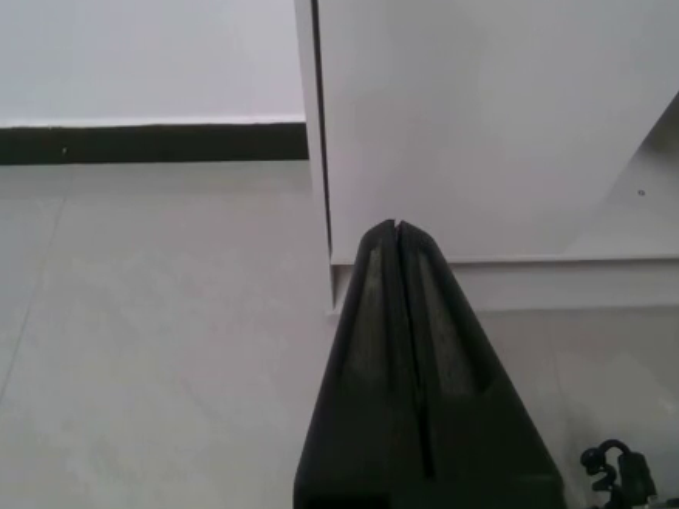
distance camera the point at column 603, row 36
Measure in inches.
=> 12.7
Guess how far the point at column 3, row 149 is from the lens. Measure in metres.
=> 0.767
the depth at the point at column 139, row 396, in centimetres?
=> 62.3
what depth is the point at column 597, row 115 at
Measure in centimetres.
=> 37.9
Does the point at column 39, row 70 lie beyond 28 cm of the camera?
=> Yes.
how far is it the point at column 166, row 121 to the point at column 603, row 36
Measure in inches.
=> 23.8
